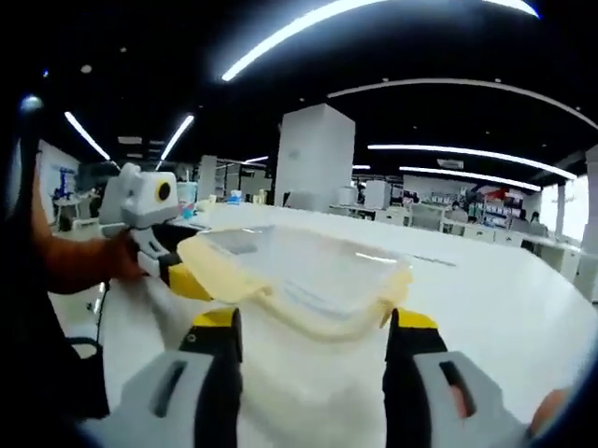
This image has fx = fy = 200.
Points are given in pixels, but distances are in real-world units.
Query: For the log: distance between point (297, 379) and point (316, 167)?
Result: Approx. 2.77 meters.
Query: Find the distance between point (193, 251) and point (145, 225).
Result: Approx. 0.11 meters.
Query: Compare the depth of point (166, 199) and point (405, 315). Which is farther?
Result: Point (166, 199).
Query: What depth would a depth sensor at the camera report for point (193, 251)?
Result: Approx. 0.14 meters.
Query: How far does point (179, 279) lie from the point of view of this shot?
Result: Approx. 0.14 meters.
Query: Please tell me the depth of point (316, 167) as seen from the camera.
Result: Approx. 2.72 meters.
